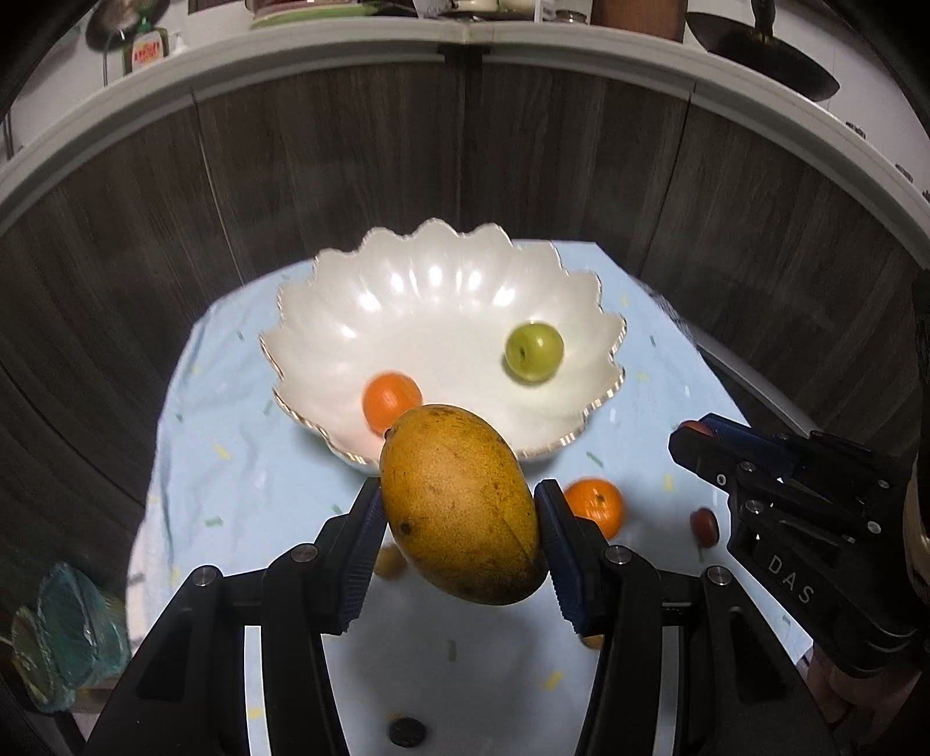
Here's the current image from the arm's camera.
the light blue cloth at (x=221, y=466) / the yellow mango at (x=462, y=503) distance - 23.6 cm
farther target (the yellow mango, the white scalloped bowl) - the white scalloped bowl
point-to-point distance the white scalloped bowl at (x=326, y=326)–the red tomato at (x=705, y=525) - 35.7 cm
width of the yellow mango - 4.5 cm
